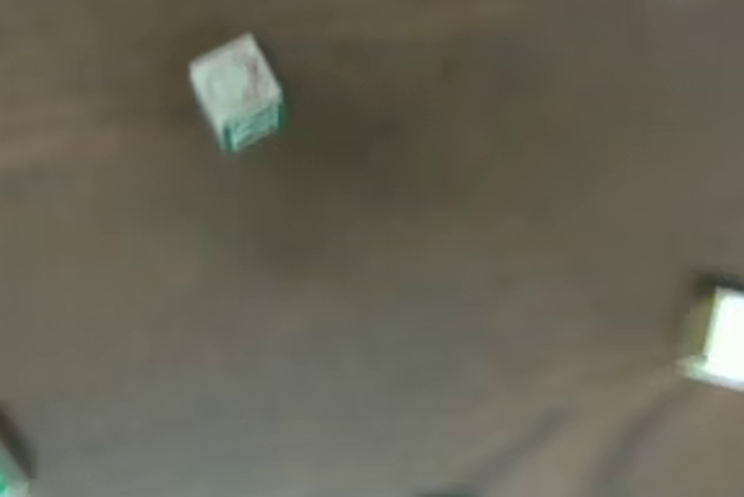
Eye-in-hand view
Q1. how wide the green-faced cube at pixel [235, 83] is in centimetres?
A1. Approximately 3.2 cm.

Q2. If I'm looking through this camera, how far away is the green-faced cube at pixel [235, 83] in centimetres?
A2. I'd say 34.9 cm.

